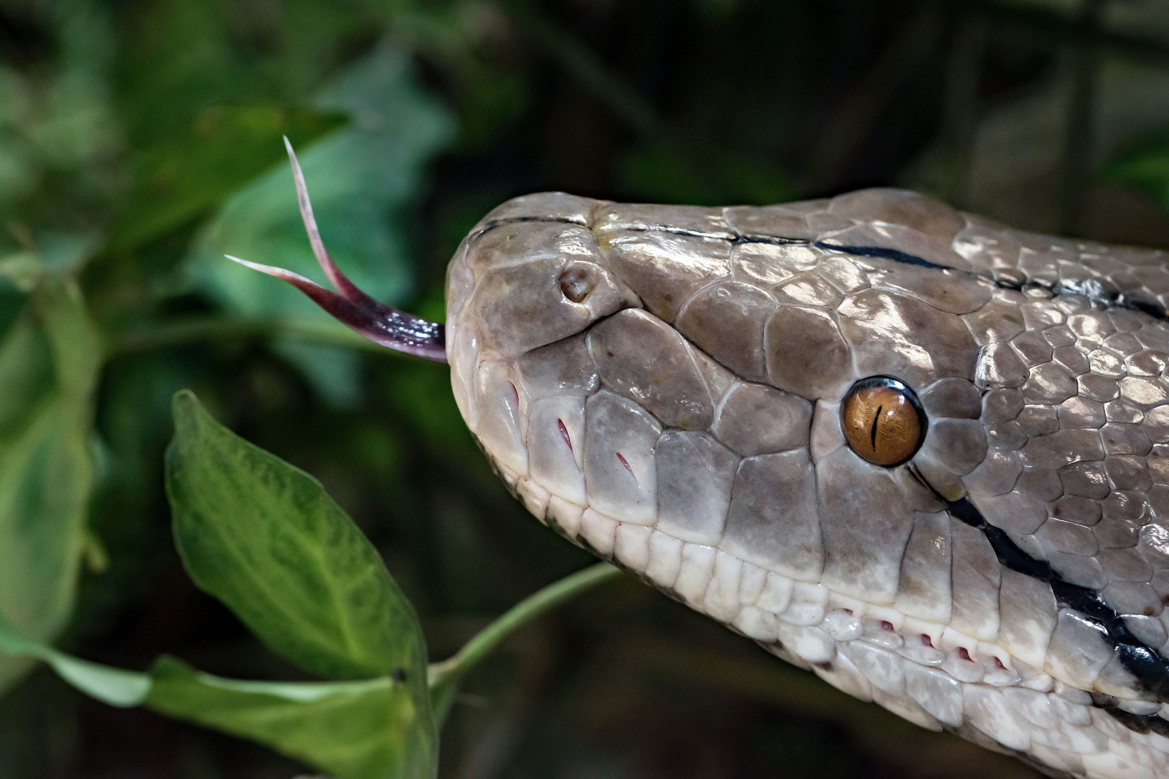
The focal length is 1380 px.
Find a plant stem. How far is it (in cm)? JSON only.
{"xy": [517, 621], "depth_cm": 16.2}
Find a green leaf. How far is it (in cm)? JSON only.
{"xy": [285, 556], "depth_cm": 15.2}
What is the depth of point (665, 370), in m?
0.144
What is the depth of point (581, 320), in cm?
14.4
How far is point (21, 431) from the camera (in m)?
0.190
